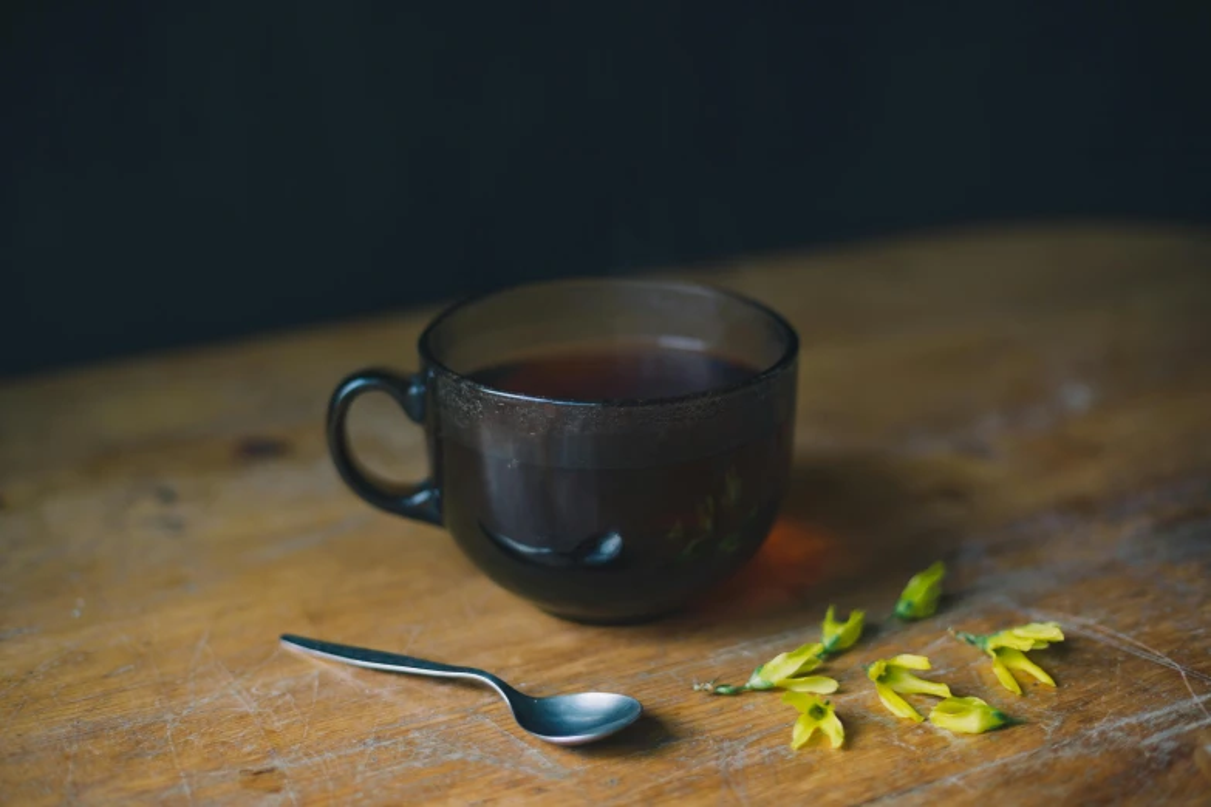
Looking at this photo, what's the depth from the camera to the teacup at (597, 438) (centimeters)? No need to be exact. Roughly 46 cm.
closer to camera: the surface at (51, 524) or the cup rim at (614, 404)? The cup rim at (614, 404).
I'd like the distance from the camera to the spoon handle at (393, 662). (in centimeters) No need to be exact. Roughly 48 cm.
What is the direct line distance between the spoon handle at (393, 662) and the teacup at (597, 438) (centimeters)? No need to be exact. Roughly 8 cm.
